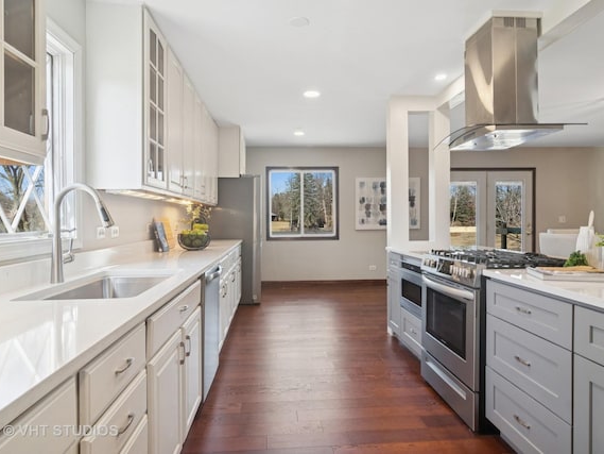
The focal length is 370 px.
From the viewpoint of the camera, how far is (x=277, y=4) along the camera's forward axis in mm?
2285

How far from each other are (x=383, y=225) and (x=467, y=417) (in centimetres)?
476

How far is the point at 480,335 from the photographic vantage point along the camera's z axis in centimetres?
207

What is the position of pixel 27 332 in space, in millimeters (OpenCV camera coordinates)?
(-725, 277, 998)

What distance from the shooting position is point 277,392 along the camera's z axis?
102 inches

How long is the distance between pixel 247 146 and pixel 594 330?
5.90 meters

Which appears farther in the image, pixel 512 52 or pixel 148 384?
pixel 512 52

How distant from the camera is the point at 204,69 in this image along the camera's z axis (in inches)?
129

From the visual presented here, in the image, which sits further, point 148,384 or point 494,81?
point 494,81

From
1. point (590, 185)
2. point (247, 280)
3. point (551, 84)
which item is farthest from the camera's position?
point (590, 185)

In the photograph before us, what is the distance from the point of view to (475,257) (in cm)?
231

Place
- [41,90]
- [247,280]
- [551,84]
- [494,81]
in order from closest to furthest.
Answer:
[41,90] → [494,81] → [551,84] → [247,280]

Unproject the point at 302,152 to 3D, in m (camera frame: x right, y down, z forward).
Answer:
(0.00, -1.33, 6.70)

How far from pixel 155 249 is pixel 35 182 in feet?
5.24

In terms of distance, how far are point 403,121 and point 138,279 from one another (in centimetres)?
308

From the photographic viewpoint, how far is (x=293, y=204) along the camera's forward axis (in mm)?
6784

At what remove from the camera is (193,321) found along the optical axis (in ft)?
6.72

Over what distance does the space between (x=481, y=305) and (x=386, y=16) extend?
1879 mm

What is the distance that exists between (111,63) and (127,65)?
0.10m

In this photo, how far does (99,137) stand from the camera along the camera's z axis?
2276 mm

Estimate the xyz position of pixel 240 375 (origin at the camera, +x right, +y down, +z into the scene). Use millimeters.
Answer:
(-468, 1132, 2860)

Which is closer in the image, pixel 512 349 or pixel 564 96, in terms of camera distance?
pixel 512 349

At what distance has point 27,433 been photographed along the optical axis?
67 centimetres
